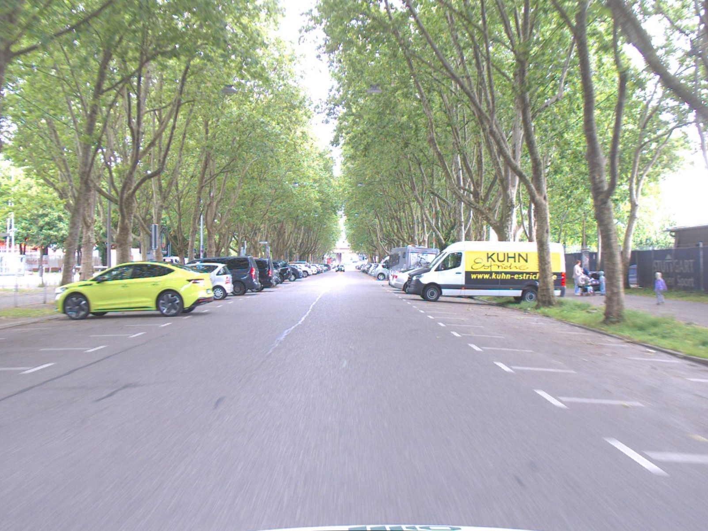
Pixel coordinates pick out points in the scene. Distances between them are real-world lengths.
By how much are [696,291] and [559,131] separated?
50.3 feet

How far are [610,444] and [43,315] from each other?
20572 mm

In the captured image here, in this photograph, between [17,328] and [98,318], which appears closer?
[17,328]

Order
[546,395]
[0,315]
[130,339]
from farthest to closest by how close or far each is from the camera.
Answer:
[0,315] → [130,339] → [546,395]

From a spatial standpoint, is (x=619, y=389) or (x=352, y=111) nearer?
(x=619, y=389)

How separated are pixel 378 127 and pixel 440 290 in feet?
49.4

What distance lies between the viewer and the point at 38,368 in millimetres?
10982

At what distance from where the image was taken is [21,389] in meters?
9.24

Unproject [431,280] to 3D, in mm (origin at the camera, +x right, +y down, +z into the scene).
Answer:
(3357, 625, 30970)

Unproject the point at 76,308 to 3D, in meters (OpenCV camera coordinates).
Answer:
(-8.19, 1.22, 21.27)

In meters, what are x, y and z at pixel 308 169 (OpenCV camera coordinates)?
(-4.83, -9.75, 76.32)

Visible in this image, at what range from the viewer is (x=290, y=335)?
1499 centimetres

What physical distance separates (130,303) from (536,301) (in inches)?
637

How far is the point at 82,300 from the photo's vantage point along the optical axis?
2128cm

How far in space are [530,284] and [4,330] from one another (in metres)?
21.1

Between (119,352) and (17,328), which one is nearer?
(119,352)

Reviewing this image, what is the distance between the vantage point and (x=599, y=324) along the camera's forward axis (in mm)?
19834

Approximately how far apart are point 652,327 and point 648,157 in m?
24.4

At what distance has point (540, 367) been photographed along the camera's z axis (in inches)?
429

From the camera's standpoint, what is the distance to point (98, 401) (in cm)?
820

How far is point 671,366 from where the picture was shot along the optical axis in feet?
39.7

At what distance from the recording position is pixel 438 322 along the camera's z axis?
18313mm

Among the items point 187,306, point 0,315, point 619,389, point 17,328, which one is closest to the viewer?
point 619,389
